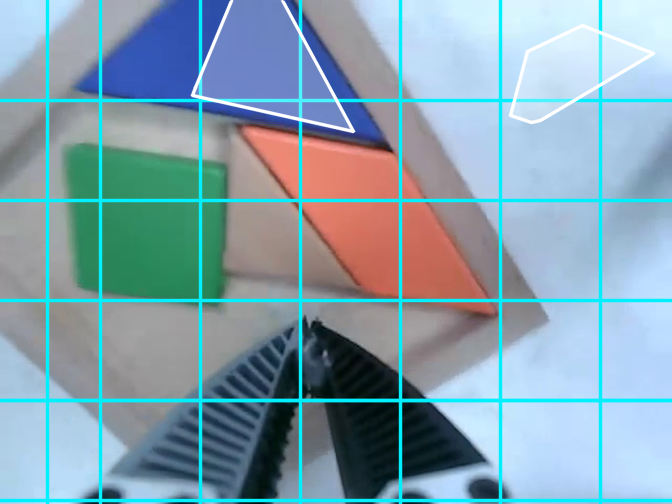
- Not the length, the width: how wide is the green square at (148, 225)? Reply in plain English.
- roughly 0.037 m
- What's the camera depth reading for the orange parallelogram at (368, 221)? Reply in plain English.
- Around 0.112 m.
